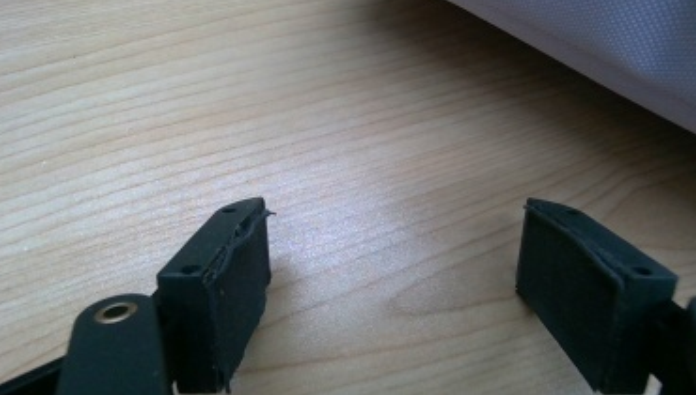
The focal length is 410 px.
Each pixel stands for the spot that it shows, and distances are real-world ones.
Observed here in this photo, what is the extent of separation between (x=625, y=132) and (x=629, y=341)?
0.091 meters

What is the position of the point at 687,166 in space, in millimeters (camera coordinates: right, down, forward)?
(104, -9, 122)

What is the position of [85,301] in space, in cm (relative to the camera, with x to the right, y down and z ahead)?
(-6.7, 2.7, 10.4)

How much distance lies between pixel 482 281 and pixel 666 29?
6.6 centimetres

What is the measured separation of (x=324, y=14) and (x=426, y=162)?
0.257 feet

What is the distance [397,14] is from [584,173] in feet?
0.300

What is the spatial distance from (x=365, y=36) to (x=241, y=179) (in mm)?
74

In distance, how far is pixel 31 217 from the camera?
117mm

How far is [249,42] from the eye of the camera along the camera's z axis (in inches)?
6.02

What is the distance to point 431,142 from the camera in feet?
0.419

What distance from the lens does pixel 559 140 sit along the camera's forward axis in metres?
0.128

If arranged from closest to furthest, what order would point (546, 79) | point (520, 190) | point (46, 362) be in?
point (46, 362), point (520, 190), point (546, 79)

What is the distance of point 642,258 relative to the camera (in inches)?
2.58

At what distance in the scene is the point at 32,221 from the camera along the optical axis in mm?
116

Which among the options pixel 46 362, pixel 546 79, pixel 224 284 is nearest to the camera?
pixel 224 284

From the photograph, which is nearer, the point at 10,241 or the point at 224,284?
the point at 224,284

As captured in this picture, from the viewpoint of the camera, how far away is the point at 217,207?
0.385 feet

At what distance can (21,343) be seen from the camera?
0.099 m

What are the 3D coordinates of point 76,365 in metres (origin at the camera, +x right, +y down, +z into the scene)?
(-0.035, 0.022, 0.053)

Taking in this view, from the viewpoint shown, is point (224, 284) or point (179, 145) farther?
point (179, 145)

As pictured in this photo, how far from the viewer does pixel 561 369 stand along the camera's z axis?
0.307ft

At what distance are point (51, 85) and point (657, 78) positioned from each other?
0.177 m

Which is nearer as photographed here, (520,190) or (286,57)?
(520,190)
